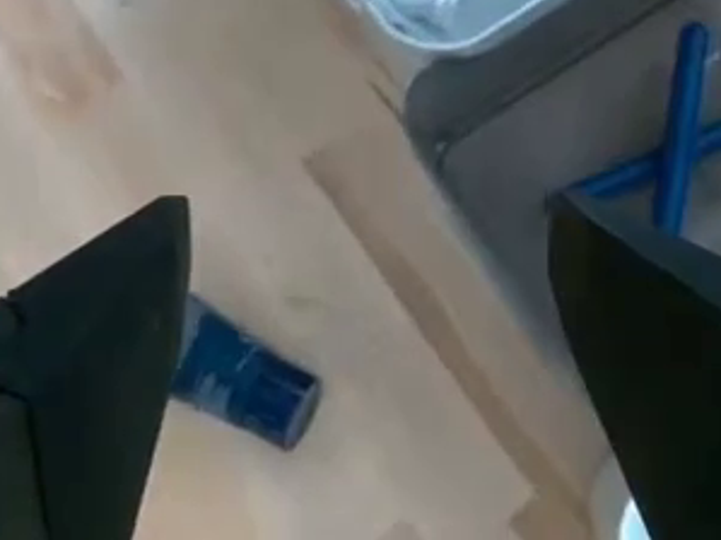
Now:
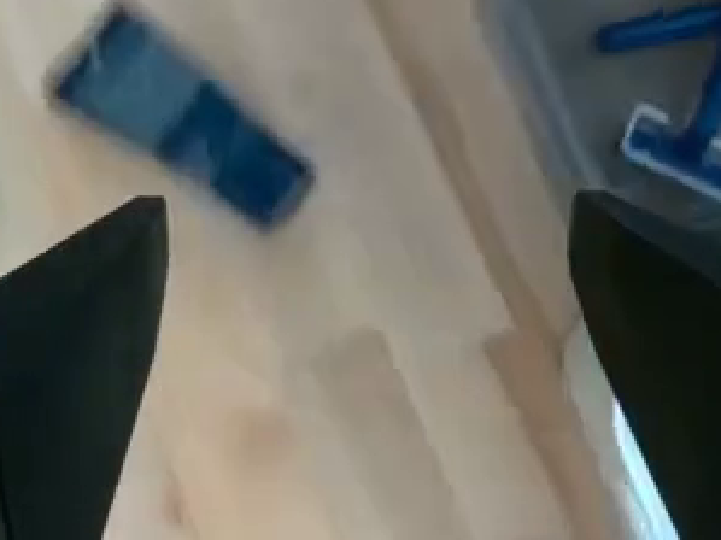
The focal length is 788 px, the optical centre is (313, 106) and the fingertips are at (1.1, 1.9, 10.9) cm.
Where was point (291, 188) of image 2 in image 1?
[301, 403]
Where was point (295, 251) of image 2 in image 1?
[316, 464]
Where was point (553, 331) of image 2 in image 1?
[576, 495]
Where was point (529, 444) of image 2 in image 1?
out of view
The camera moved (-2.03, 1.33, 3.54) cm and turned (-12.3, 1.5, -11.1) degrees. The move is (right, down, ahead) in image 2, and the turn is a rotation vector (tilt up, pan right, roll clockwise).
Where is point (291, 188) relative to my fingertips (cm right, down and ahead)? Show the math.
Same point in image 1: (301, 403)
Lens distortion: small
Without the rotation = (301, 403) rotated by (12.3, -1.5, 11.1) degrees = (243, 214)
Parallax in x = 243 − 291 = -48 px
Pixels from centre = 243 − 313 = -70 px
Depth = (focal length × move right − pixels from centre × move ahead) / parallax = (788 × (-2.03) − (-70) × 3.54) / (-48) = (-1599.64 − (-247.8)) / (-48) = -1351.84 / (-48) = 28.2 cm
Right of the camera = (x − centre x) × depth / focal length = (291 − 313) × 28.2 / 788 = -0.8 cm
Down from the camera = (y − centre y) × depth / focal length = (188 − 106) × 28.2 / 788 = 2.9 cm
Offset = (right, down, depth) − fingertips = (-0.8, 2.9, 28.2) − (1.1, 1.9, 10.9) = (-1.9, 1.0, 17.3) cm
Between the fingers? no
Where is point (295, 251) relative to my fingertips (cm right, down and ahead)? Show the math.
Same point in image 1: (316, 464)
Lens distortion: small
Without the rotation = (316, 464) rotated by (12.3, -1.5, 11.1) degrees = (247, 269)
Parallax in x = 247 − 295 = -48 px
Pixels from centre = 247 − 313 = -66 px
Depth = (focal length × move right − pixels from centre × move ahead) / parallax = (788 × (-2.03) − (-66) × 3.54) / (-48) = (-1599.64 − (-233.64)) / (-48) = -1366 / (-48) = 28.5 cm
Right of the camera = (x − centre x) × depth / focal length = (295 − 313) × 28.5 / 788 = -0.7 cm
Down from the camera = (y − centre y) × depth / focal length = (251 − 106) × 28.5 / 788 = 5.2 cm
Offset = (right, down, depth) − fingertips = (-0.7, 5.2, 28.5) − (1.1, 1.9, 10.9) = (-1.8, 3.3, 17.6) cm
Between the fingers? no
